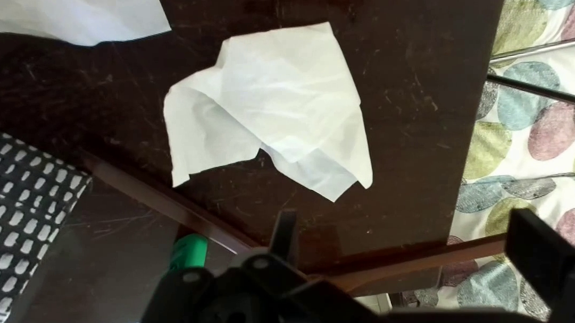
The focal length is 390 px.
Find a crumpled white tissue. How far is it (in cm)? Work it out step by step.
Pixel: (291, 98)
Opposite edges: (167, 134), (360, 107)
Span in pixels = √((360 - 167)² + (134 - 107)²) = 195 px
Physical span ≈ 13.9 cm
Depth = focal length · physical span / span in pixels = 390 · 13.9 / 195 = 27.8 cm
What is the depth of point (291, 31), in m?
0.25
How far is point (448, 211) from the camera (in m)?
0.40
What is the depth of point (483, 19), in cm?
28.6
